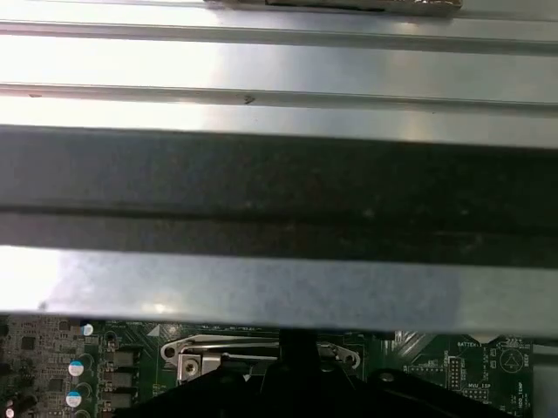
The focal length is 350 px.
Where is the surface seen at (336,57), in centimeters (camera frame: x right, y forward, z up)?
(3.8, 21.5, 9.7)

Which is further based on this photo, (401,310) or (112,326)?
(112,326)

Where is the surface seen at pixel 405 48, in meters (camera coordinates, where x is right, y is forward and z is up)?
(0.081, 0.216, 0.104)

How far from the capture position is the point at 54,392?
17.8 centimetres

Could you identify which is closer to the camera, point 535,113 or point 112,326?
point 112,326

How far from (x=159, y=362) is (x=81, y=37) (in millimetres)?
202

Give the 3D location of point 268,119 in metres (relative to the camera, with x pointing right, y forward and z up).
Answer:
(-0.005, 0.216, 0.058)

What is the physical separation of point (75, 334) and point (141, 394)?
47mm

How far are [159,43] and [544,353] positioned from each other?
29.5cm

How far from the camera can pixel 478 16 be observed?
217mm

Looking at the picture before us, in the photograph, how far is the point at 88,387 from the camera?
0.581ft

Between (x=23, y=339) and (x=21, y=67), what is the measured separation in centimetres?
16.4

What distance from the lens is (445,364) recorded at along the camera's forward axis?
0.588ft

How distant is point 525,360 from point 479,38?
0.19 m

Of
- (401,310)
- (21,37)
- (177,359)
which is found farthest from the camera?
(21,37)

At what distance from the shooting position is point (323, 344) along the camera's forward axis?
0.18 metres

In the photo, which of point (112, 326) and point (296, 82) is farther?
point (296, 82)

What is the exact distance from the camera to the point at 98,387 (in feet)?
0.58

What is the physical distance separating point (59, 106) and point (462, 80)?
10.02 inches

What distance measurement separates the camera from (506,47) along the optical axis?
0.22 m

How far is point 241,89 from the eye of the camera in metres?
0.22

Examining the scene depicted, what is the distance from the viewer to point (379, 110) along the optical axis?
0.22 m

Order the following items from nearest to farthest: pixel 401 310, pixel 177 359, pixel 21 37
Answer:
pixel 401 310
pixel 177 359
pixel 21 37
